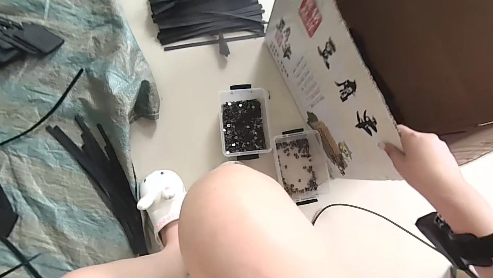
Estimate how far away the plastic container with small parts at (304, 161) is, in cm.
64.0
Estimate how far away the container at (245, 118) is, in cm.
64.8
